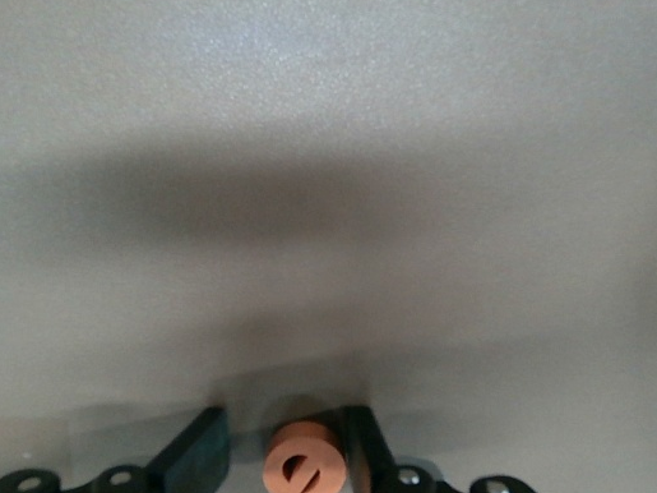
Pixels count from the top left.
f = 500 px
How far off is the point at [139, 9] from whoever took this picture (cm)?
approx. 12.3 cm

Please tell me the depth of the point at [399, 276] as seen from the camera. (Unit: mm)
approx. 143 mm

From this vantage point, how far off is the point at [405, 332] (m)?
approx. 0.147 m

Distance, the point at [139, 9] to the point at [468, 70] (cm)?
approx. 8.6 cm

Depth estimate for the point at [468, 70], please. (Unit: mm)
approx. 131 mm

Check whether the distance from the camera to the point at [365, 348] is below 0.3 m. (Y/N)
Y

